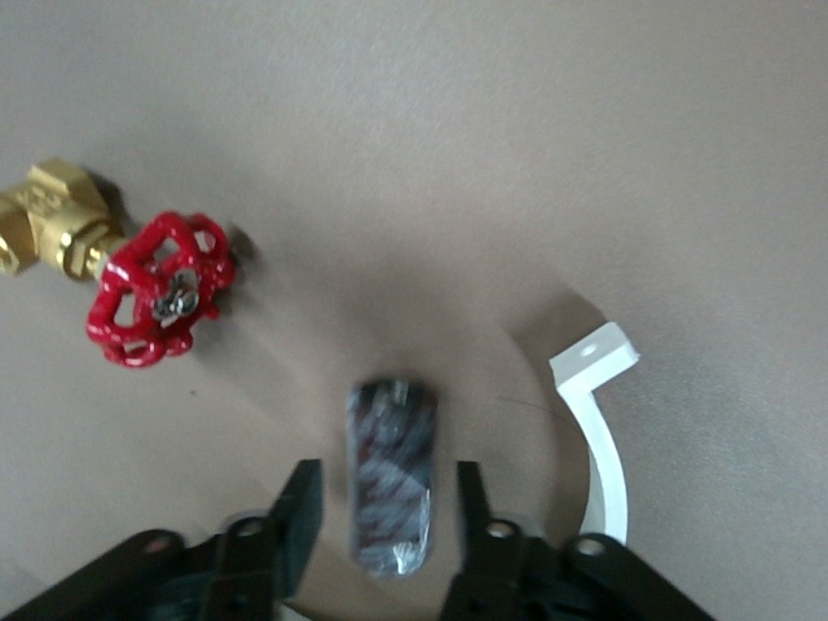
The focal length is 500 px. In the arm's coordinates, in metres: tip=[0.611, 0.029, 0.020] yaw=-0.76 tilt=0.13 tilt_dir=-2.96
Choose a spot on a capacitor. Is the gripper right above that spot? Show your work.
Capacitor: pixel (391, 472)
Going straight down, the gripper lands at: (388, 497)
Offset right in the image ≈ 0.001 m
Offset up in the image ≈ 0.009 m
Image right, in the arm's axes = (cos(yaw), sin(yaw)) = (cos(-0.76), sin(-0.76)) = (0.725, -0.689)
Image up, in the arm's axes = (-sin(yaw), cos(yaw)) = (0.689, 0.725)
Move = offset right × image right + offset up × image up = 0.001 × (0.725, -0.689) + 0.009 × (0.689, 0.725) = (0.007, 0.006) m
Goal = tip + move = (0.611, 0.029) + (0.007, 0.006) = (0.618, 0.035) m
Length of the move = √(0.007² + 0.006²) = 0.009 m
Lined up (within 0.02 m)? 0.009 < 0.02, so yes
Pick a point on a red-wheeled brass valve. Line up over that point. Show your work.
Red-wheeled brass valve: pixel (162, 289)
Going straight down, the gripper lands at: (388, 497)
Offset right in the image ≈ -0.060 m
Offset up in the image ≈ 0.074 m
Image right, in the arm's axes = (cos(yaw), sin(yaw)) = (cos(-0.76), sin(-0.76)) = (0.725, -0.689)
Image up, in the arm's axes = (-sin(yaw), cos(yaw)) = (0.689, 0.725)
Move = offset right × image right + offset up × image up = -0.060 × (0.725, -0.689) + 0.074 × (0.689, 0.725) = (0.007, 0.095) m
Goal = tip + move = (0.611, 0.029) + (0.007, 0.095) = (0.618, 0.124) m
Length of the move = √(0.007² + 0.095²) = 0.095 m
Already lined up (within 0.02 m)? 0.095 ≥ 0.02, so no
